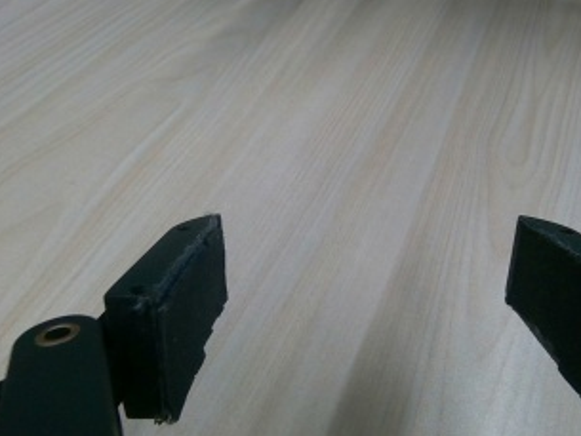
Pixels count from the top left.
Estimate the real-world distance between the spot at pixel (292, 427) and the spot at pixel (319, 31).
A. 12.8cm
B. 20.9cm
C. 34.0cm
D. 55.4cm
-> B.
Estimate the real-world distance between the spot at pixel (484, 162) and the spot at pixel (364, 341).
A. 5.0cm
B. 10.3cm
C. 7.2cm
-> B.
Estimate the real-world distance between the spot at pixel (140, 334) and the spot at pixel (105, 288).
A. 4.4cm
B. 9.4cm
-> B.
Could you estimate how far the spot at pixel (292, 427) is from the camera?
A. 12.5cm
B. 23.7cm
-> A.
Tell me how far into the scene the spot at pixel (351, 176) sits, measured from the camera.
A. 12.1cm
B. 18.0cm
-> B.
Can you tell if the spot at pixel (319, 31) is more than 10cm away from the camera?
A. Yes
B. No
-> A.
